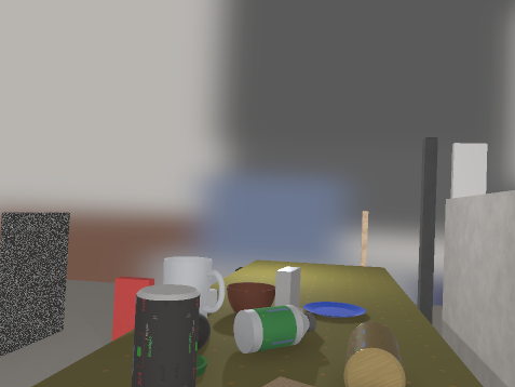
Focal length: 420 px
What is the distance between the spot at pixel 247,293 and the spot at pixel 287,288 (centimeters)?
Approximately 7.7cm
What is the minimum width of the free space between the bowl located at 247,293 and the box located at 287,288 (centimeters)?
Approximately 0.8cm
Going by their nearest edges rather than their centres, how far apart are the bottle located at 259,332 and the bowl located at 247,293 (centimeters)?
Approximately 12.0cm
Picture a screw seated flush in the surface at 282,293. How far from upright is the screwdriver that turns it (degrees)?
Approximately 90 deg
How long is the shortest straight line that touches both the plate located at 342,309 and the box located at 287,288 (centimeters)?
Approximately 1.0cm
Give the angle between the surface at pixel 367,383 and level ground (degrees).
Approximately 90 deg
